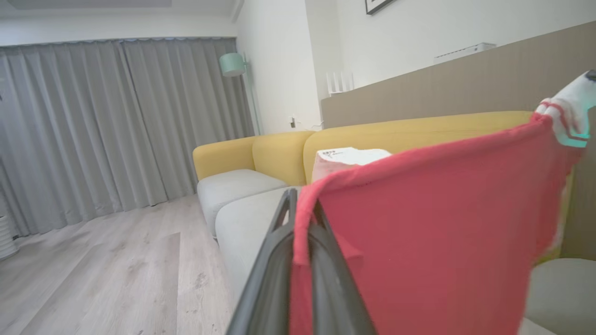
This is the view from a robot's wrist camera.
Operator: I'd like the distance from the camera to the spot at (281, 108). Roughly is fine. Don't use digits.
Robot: two hundred thirty-eight centimetres
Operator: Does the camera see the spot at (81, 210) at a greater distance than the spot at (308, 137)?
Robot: yes
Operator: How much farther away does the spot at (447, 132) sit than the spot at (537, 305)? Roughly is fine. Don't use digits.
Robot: twenty-nine centimetres
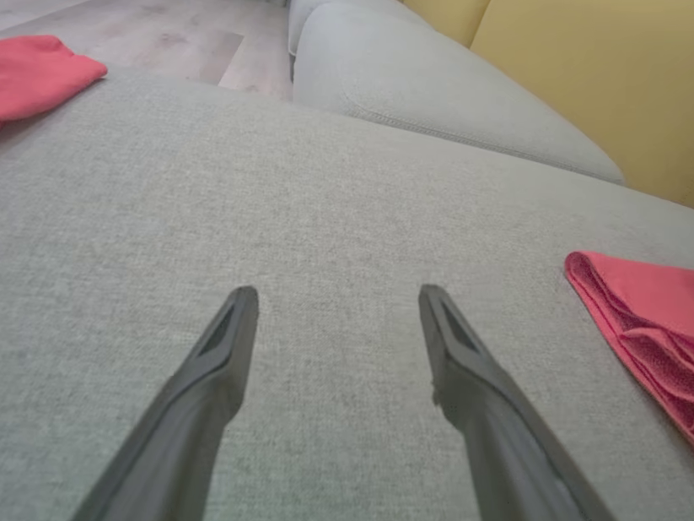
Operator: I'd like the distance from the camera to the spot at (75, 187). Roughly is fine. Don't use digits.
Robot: twenty centimetres
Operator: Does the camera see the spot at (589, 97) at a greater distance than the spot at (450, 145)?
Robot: yes
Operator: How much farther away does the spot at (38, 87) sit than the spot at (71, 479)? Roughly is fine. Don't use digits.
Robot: thirteen centimetres
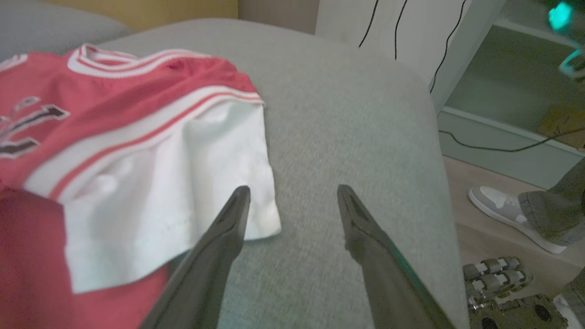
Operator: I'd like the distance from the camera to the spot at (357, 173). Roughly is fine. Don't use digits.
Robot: sixteen centimetres
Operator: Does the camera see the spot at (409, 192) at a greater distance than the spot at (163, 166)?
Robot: yes
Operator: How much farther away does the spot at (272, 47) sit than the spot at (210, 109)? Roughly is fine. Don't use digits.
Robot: fourteen centimetres
